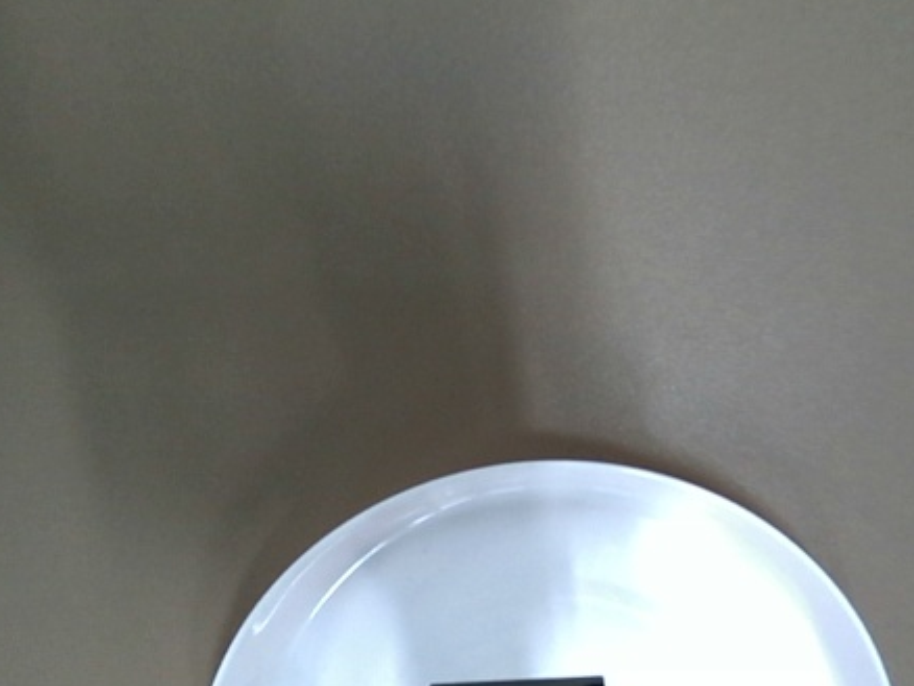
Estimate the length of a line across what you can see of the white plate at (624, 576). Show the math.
Physical size ≈ 16.6 cm
Opposite edges: (226, 657), (873, 647)
Apparent size = √((873 - 226)² + (657 - 647)²) = 647 px
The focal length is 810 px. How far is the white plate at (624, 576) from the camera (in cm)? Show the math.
Distance from the camera = focal length × physical size / apparent size = 810 × 16.6 / 647 = 20.8 cm
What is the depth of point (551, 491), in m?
0.20
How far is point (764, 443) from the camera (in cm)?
21.3
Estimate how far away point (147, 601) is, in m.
0.21
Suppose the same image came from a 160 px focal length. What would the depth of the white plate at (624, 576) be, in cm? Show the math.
Distance from the camera = focal length × physical size / apparent size = 160 × 16.6 / 647 = 4.1 cm
